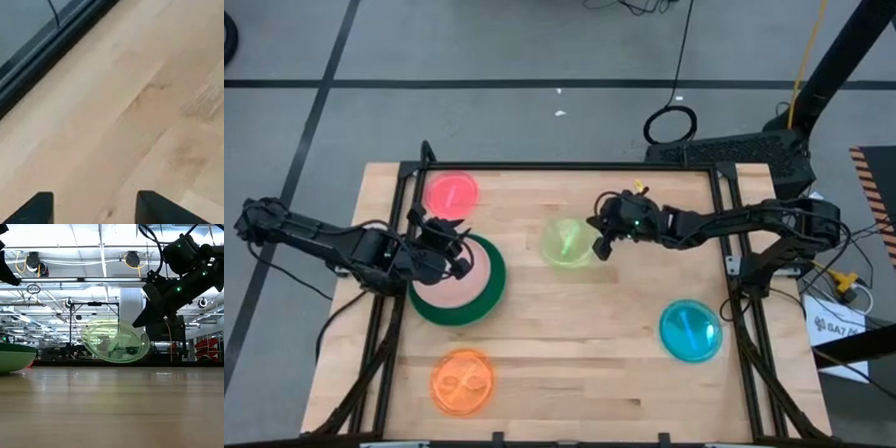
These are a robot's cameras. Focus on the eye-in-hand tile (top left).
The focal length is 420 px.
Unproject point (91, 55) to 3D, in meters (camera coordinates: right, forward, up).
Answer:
(-0.024, 0.470, 0.062)

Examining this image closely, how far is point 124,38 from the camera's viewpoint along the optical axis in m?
0.476

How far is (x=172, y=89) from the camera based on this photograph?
409 mm

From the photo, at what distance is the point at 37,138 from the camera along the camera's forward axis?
1.325ft

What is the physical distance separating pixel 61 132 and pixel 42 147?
24 millimetres

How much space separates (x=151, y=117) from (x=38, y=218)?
0.311 meters

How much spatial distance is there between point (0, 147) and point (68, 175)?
0.085 meters

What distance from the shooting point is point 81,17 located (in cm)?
49.3

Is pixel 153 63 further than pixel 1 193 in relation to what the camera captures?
Yes

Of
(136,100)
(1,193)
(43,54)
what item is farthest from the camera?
(43,54)

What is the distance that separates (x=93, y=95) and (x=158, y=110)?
70 millimetres

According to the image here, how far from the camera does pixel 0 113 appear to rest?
43.2 cm

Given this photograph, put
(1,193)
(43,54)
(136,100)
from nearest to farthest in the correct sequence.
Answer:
(1,193)
(136,100)
(43,54)

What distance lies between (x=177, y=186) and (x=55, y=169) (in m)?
0.108

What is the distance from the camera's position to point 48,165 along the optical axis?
37.7 centimetres

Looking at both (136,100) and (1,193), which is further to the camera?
(136,100)

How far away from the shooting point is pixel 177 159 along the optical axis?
353 mm

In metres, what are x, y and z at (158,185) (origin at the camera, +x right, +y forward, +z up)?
(0.035, 0.340, -0.059)

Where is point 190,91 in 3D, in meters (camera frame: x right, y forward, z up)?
(0.070, 0.401, 0.018)

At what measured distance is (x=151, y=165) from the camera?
0.354 m

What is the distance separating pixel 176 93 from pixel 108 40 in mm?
116

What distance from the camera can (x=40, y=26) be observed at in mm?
2157
